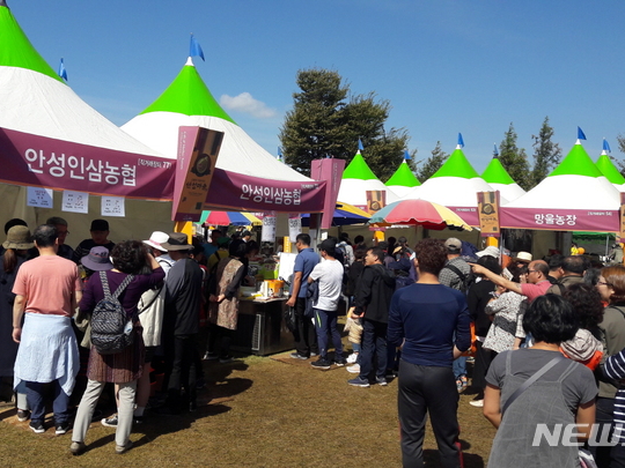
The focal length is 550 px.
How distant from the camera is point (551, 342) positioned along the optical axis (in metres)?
2.43

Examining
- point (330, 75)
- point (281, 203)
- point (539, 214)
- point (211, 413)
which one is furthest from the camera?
point (330, 75)

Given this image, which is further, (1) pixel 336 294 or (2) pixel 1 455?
(1) pixel 336 294

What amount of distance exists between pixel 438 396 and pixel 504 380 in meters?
0.90

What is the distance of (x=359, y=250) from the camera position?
25.0 feet

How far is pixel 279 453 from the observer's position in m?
4.36

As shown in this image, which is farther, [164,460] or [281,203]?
[281,203]

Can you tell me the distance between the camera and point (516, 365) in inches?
94.3

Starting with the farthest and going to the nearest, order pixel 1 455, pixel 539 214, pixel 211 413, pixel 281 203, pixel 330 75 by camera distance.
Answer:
pixel 330 75
pixel 539 214
pixel 281 203
pixel 211 413
pixel 1 455

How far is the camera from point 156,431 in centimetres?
461

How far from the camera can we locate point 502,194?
67.1 ft

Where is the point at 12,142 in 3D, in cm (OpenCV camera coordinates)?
(-272, -83, 490)

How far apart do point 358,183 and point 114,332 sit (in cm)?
1587

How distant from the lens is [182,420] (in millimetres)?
4932

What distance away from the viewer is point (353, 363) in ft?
24.1

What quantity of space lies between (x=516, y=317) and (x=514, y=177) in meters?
36.9

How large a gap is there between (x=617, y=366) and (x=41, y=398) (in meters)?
4.04

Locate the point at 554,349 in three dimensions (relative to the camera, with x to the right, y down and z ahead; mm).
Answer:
(1043, 499, 2435)

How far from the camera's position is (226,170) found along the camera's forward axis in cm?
728

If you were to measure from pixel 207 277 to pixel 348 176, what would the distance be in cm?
1348

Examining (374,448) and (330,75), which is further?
(330,75)

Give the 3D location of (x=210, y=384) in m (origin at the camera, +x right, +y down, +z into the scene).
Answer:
(-1.14, 1.67, 6.11)

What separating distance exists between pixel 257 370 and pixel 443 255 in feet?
13.1
